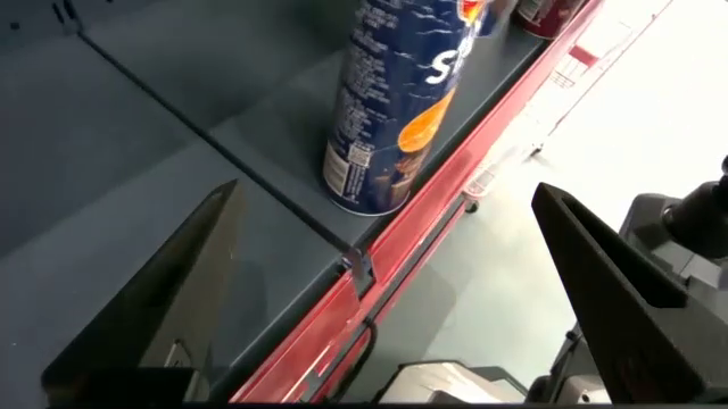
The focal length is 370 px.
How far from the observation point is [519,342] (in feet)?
3.98

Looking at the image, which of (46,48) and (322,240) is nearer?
(322,240)

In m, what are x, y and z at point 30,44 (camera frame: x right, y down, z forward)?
(-0.250, -0.127, 0.282)

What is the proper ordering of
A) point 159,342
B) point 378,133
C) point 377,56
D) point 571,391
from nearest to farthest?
point 159,342 < point 377,56 < point 378,133 < point 571,391

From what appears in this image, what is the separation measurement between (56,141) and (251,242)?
147 mm

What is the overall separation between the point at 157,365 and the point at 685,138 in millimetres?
2297

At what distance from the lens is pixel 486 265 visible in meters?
1.35

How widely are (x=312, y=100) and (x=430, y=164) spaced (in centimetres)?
11.0

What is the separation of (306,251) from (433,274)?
1.10 meters

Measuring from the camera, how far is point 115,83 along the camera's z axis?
279mm

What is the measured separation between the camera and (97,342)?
69 millimetres

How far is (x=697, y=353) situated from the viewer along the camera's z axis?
7.1 cm

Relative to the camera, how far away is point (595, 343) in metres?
0.10

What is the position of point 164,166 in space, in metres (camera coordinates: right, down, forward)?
(-0.132, -0.031, 0.249)

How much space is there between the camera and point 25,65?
0.27 m

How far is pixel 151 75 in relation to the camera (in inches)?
11.43

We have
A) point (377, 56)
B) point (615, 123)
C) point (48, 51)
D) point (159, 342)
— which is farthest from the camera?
point (615, 123)

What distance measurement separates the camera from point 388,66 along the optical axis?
0.17 meters

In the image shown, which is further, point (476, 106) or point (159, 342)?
point (476, 106)

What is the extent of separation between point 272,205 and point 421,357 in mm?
1001

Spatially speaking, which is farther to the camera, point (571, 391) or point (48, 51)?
point (571, 391)

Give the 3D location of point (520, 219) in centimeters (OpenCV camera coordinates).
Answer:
(62.4, 2.8, 148.7)

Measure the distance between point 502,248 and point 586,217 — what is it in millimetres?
1380
